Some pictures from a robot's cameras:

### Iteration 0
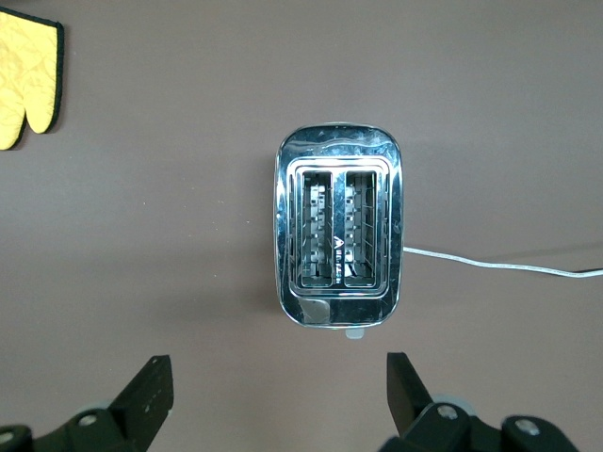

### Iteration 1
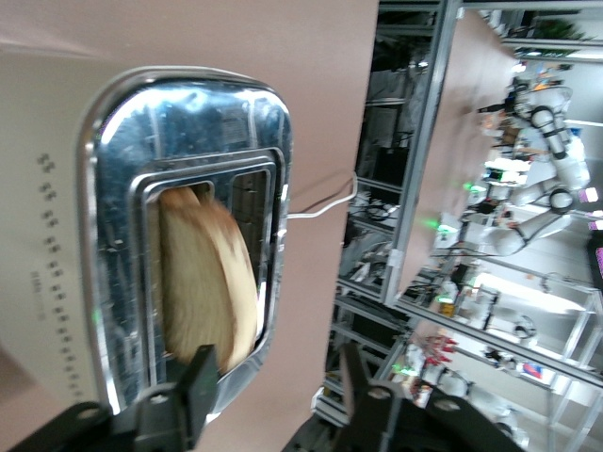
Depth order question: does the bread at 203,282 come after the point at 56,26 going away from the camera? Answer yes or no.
No

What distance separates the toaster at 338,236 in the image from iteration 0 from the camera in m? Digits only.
0.443

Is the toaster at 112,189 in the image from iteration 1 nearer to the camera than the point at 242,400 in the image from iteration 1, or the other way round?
toaster at 112,189 in the image from iteration 1

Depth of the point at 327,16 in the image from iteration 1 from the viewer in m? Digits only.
0.563

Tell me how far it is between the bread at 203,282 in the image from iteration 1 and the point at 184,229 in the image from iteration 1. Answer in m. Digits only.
0.030

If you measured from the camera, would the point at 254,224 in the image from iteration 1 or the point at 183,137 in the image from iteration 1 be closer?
point at 183,137 in the image from iteration 1

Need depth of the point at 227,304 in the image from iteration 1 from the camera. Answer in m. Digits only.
0.191

